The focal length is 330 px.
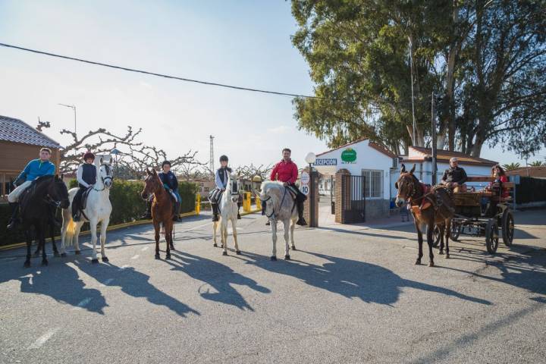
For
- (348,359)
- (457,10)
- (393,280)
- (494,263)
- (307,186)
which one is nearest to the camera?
(348,359)

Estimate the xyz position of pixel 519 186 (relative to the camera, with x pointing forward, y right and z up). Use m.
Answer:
(25.92, 19.18, -0.38)

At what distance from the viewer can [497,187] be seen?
8.92 meters

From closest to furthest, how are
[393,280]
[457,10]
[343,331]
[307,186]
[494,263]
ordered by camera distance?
[343,331] → [393,280] → [494,263] → [307,186] → [457,10]

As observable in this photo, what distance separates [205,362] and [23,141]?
1714 cm

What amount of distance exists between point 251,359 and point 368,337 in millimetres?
1435

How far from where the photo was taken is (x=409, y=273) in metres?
6.76

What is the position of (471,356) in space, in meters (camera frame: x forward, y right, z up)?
(3.48, 2.08, -1.83)

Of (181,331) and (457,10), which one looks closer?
(181,331)

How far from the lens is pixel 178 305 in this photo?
4992mm

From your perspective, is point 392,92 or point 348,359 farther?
point 392,92

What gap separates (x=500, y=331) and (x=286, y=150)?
20.9 ft

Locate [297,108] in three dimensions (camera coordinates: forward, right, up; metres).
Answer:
(31.19, 2.31, 6.93)

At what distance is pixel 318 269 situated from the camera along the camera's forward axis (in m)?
7.20

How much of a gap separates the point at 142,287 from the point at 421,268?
5592mm

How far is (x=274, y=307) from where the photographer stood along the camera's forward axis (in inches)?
194

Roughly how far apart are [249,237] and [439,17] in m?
20.9

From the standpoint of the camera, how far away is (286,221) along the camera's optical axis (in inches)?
346

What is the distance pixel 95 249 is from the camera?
7965 mm

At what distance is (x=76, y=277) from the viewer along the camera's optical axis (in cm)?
664

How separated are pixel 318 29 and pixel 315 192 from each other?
18.5 m

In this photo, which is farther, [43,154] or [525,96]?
[525,96]

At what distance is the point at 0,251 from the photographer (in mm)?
9898
